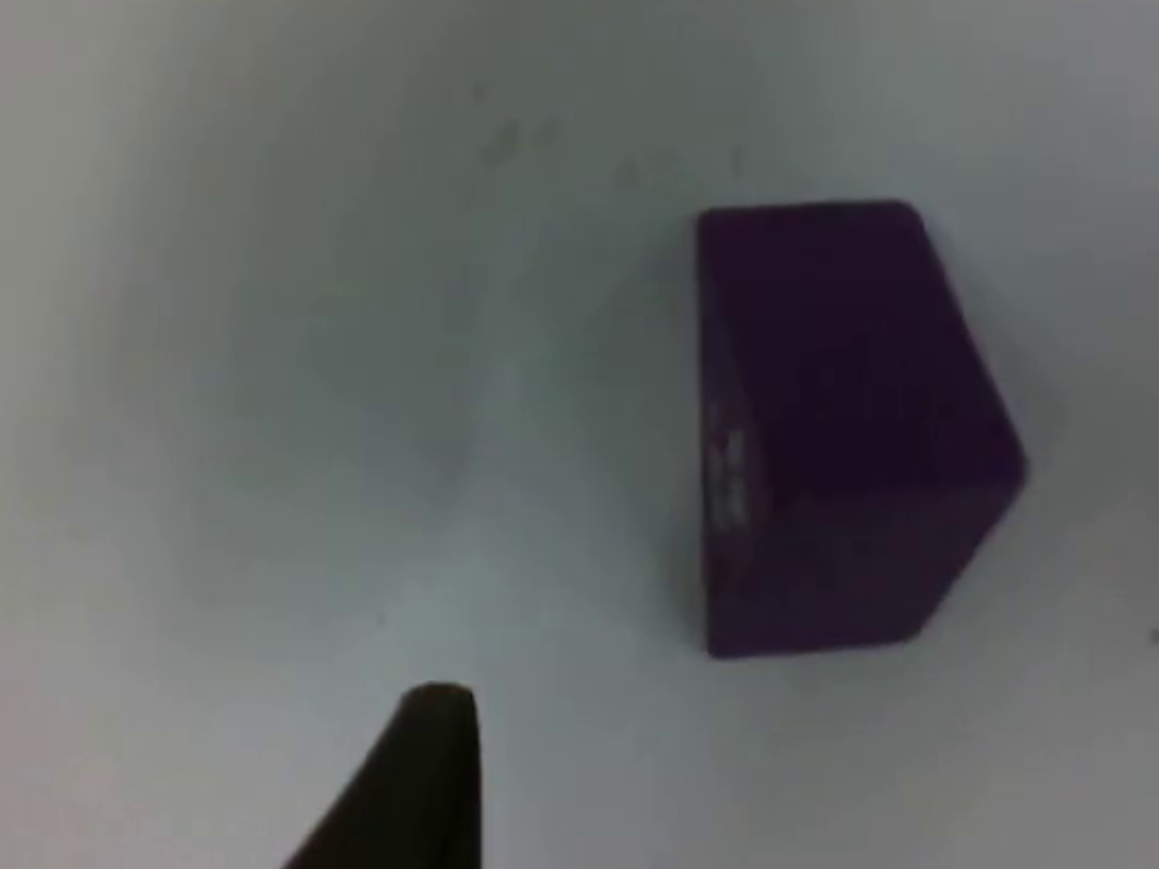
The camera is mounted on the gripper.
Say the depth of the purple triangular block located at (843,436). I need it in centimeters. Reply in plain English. From the viewpoint of this photo, the purple triangular block located at (843,436) is 14.1 centimeters away.
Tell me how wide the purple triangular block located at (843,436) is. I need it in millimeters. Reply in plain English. The real-world width of the purple triangular block located at (843,436) is close to 37 millimeters.
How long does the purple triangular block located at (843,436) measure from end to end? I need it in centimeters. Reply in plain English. The longest side of the purple triangular block located at (843,436) is approximately 5.6 centimeters.
